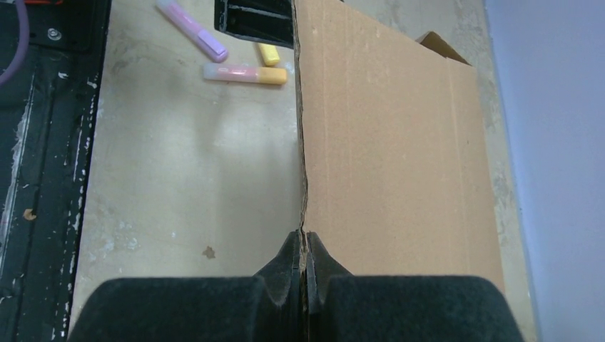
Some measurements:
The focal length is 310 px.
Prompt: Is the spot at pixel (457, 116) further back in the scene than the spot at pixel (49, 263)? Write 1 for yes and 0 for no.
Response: 0

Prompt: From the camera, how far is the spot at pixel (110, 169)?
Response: It's roughly 0.369 metres from the lens.

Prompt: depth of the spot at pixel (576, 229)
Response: 0.535 metres from the camera.

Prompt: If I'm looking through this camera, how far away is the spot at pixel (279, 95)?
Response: It's 0.467 metres away.

